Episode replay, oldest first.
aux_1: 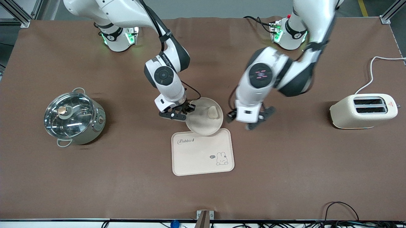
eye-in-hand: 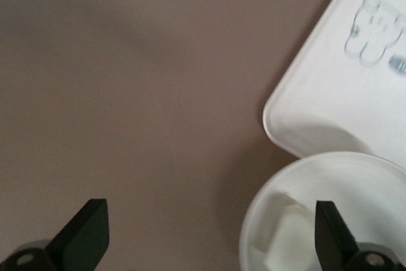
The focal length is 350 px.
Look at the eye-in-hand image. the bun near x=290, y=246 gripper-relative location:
Right by 7 centimetres, down by 12 centimetres and forward by 20 centimetres.
